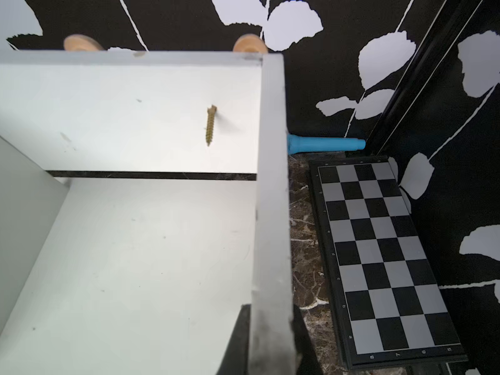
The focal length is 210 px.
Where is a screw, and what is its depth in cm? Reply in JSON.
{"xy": [211, 125], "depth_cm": 12.9}
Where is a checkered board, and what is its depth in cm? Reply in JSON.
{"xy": [382, 252], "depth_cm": 37.6}
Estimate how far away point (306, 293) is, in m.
0.385
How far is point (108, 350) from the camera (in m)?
0.145
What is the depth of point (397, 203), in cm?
41.8
